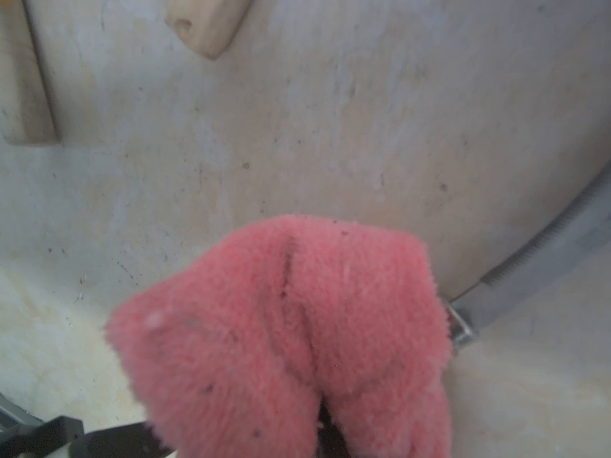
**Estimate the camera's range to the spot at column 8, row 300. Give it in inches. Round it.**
10 in

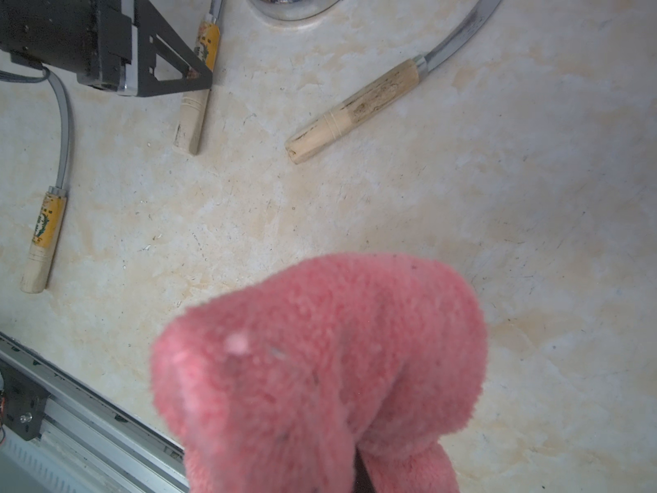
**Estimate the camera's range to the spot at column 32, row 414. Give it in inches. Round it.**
14 in

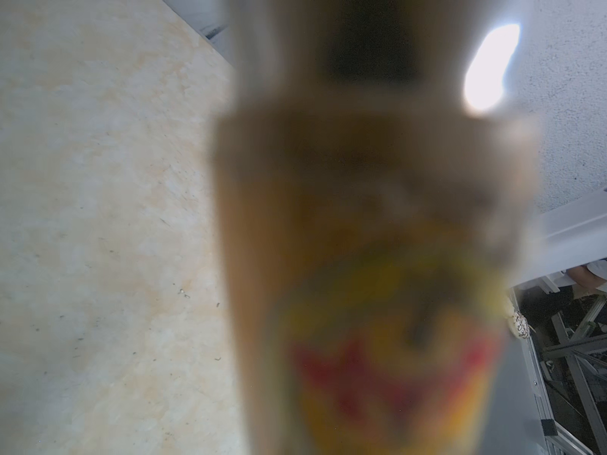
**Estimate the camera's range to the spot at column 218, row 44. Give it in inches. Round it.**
21 in

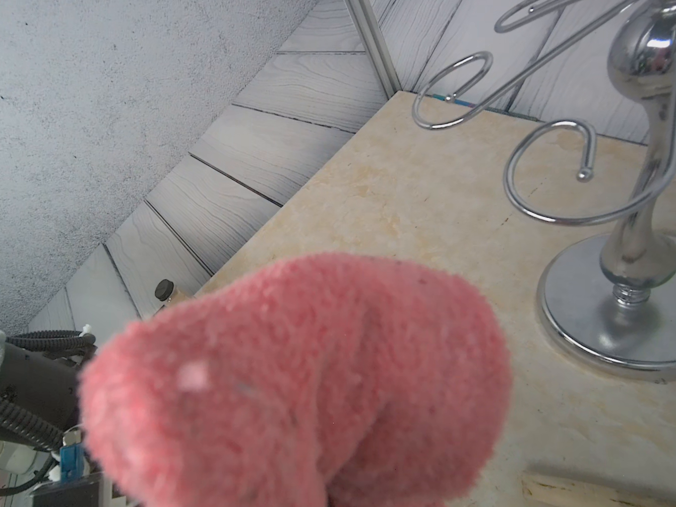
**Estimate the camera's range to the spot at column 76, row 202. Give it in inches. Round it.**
22 in

